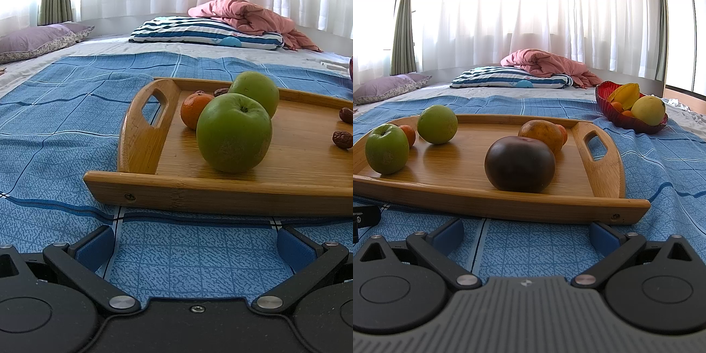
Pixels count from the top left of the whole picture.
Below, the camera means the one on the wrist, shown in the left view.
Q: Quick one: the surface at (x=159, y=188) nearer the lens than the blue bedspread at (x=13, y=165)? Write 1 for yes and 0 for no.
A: 1
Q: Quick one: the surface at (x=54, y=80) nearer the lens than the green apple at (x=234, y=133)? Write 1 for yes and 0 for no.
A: 0
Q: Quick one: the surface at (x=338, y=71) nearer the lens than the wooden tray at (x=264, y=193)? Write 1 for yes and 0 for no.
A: 0
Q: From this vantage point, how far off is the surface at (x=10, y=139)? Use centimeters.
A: 23.6
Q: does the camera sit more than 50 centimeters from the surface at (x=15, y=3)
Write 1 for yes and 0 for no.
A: 1
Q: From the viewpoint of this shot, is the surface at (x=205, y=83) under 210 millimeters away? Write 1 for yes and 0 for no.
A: 0
